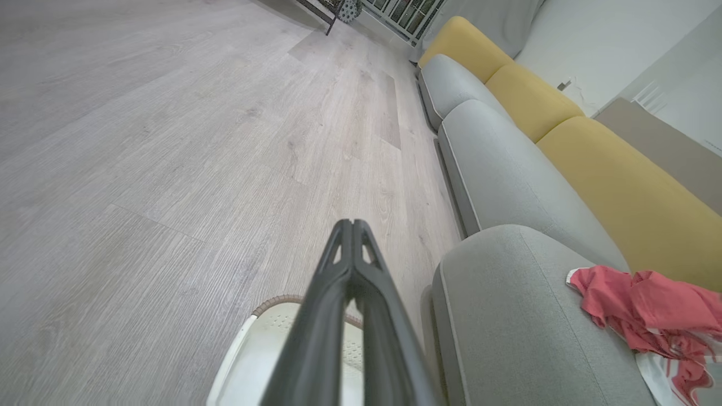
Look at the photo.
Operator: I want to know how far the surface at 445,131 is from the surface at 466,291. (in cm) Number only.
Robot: 122.4
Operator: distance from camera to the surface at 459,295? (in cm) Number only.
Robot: 63.9
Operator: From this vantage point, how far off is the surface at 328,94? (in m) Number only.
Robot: 1.383
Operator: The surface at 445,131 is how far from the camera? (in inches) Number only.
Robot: 65.2
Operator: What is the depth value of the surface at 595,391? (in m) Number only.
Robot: 0.382
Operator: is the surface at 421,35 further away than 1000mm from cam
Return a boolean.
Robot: true
